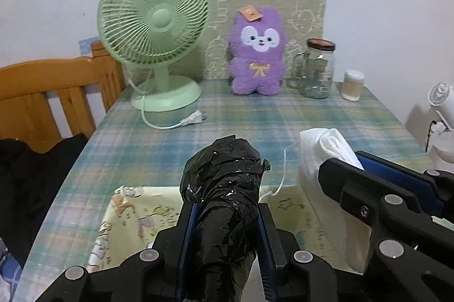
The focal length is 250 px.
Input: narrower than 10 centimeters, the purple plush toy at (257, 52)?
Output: no
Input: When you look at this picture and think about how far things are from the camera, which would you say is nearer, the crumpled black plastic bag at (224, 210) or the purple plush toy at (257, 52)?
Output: the crumpled black plastic bag
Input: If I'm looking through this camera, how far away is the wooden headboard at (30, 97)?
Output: 63 centimeters
